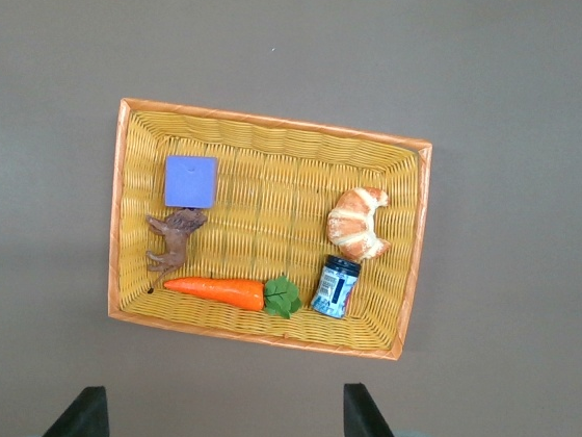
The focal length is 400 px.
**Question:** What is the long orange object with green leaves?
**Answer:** It is a carrot, probably a toy one.

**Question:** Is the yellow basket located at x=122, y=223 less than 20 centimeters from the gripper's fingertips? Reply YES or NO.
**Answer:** NO

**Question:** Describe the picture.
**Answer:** A yellow wicker basket on a grey surface holds a blue block, a brown lion figure, a carrot, a croissant and a small jar with a dark lid, with two dark gripper fingers at the bottom edge.

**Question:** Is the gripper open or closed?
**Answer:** It is open.

